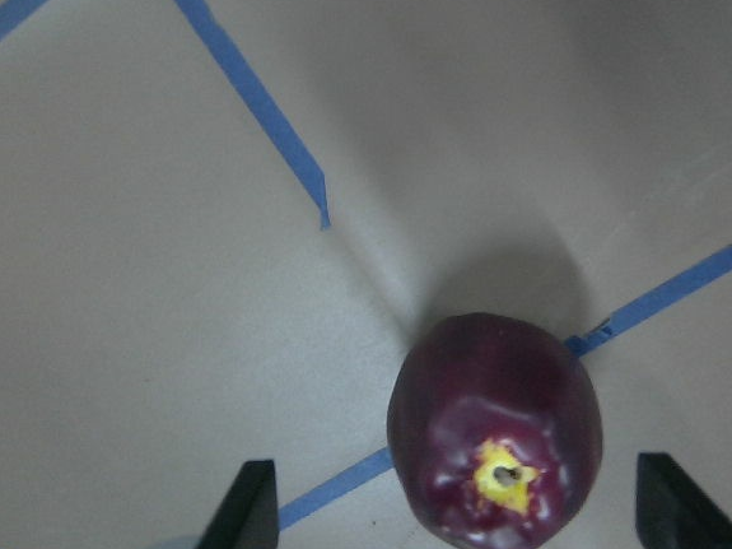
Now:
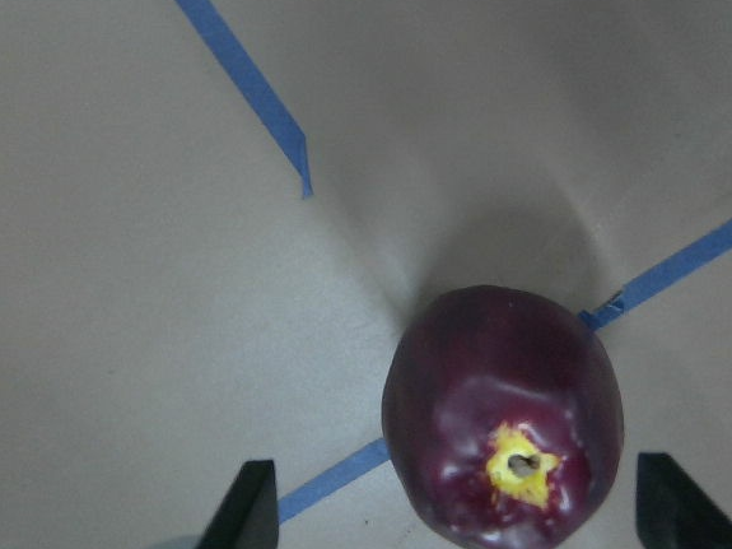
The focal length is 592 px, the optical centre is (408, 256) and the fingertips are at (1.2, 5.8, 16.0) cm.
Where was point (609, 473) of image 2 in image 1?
[584, 485]
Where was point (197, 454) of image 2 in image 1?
[222, 455]
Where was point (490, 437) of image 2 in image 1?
[477, 451]
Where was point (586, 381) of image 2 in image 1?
[565, 403]
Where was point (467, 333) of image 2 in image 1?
[461, 358]
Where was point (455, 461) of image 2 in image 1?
[446, 471]
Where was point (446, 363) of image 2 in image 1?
[441, 385]
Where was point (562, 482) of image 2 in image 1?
[540, 492]
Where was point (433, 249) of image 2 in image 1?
[438, 277]
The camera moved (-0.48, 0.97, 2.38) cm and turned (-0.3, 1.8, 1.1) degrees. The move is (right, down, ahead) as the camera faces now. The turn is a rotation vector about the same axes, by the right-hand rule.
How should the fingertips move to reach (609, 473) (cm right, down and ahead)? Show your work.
Same point in image 1: (584, 485)
Lens distortion: small
Corrected for the turn = (584, 485) rotated by (0.3, -1.8, -1.1) degrees = (568, 476)
Disparity in x = 568 − 609 = -41 px
Pixels from centre = 568 − 408 = 160 px
Depth = (focal length × move right − pixels from centre × move ahead) ÷ disparity = (592 × (-0.48) − 160 × 2.38) ÷ (-41) = (-284.16 − 380.8) ÷ (-41) = -664.96 ÷ (-41) = 16.2 cm
Right of the camera = (x − centre x) × depth ÷ focal length = (609 − 408) × 16.2 ÷ 592 = 5.5 cm
Down from the camera = (y − centre y) × depth ÷ focal length = (473 − 256) × 16.2 ÷ 592 = 5.9 cm
Offset = (right, down, depth) − fingertips = (5.5, 5.9, 16.2) − (1.2, 5.8, 16.0) = (4.3, 0.1, 0.2) cm
Between the fingers? maybe
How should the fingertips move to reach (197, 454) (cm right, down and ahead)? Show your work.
Same point in image 1: (222, 455)
Lens distortion: small
Corrected for the turn = (222, 455) rotated by (0.3, -1.8, -1.1) degrees = (206, 457)
Disparity in x = 206 − 197 = 9 px, too small to triangulate
Estimated depth ≈ 24.3 cm
Right of the camera = (x − centre x) × depth ÷ focal length = (197 − 408) × 24.3 ÷ 592 = -8.7 cm
Down from the camera = (y − centre y) × depth ÷ focal length = (454 − 256) × 24.3 ÷ 592 = 8.1 cm
Offset = (right, down, depth) − fingertips = (-8.7, 8.1, 24.3) − (1.2, 5.8, 16.0) = (-9.9, 2.3, 8.3) cm
Between the fingers? no
